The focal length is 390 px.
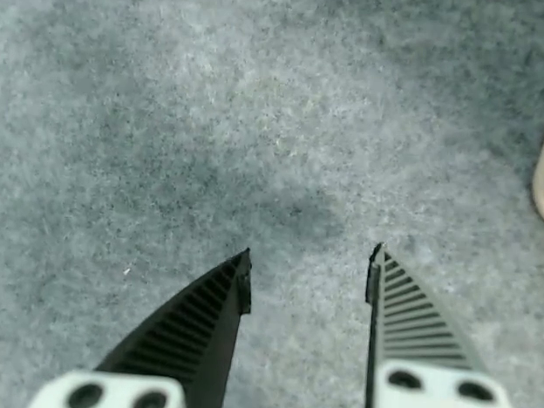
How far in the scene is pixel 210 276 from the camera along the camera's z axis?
0.114 meters

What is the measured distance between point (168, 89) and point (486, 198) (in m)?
0.125

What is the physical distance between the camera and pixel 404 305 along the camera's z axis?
97mm

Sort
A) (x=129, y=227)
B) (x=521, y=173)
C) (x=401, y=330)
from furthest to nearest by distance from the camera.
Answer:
1. (x=129, y=227)
2. (x=521, y=173)
3. (x=401, y=330)

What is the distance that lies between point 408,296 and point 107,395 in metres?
0.071

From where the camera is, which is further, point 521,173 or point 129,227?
point 129,227

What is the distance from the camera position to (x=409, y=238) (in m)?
0.140

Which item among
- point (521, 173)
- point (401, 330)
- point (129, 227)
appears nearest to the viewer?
point (401, 330)

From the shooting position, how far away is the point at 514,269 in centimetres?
13.5

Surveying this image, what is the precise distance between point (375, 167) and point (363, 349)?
6.5cm

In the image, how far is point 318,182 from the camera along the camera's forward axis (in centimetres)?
14.6

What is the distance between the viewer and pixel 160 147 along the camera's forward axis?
0.516 feet

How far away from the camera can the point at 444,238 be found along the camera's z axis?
0.138m

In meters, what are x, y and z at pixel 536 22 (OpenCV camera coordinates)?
(0.093, -0.064, 0.137)

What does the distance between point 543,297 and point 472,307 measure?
0.023 meters

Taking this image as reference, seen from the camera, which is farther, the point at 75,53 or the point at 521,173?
the point at 75,53

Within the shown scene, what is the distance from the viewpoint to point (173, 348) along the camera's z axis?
0.087 metres

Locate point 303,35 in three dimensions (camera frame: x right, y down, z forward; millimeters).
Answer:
(12, -64, 150)

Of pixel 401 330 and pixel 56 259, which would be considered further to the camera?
pixel 56 259

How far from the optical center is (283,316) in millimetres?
146

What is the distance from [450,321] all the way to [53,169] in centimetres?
15.6

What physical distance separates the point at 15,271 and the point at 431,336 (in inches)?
6.41

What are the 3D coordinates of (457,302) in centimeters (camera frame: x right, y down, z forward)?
(6.4, 3.4, 13.7)
